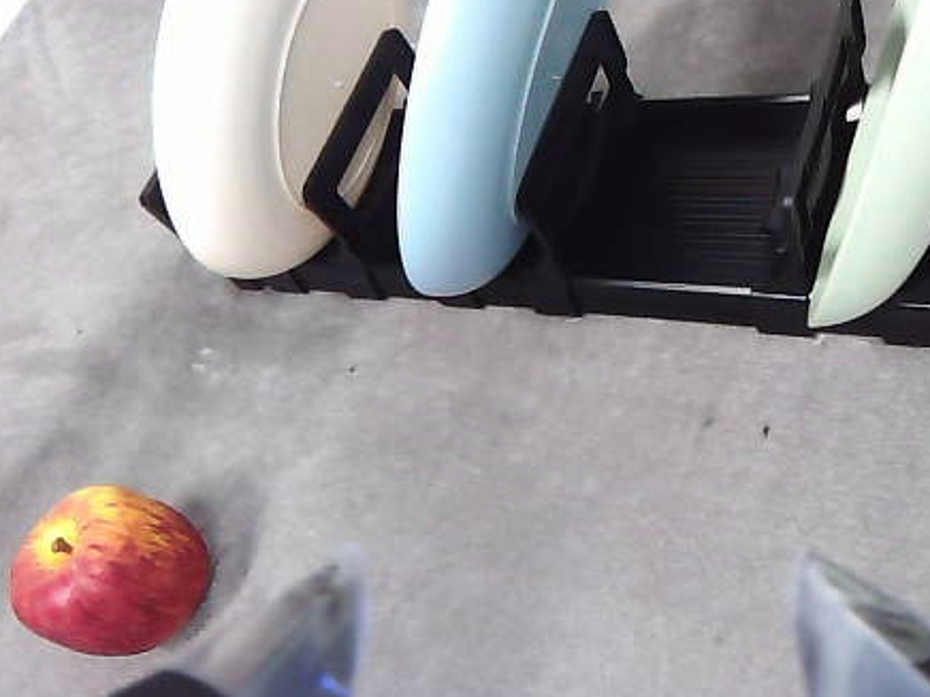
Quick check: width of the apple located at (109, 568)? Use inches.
~3.0 inches
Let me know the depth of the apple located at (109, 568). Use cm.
~39.5 centimeters
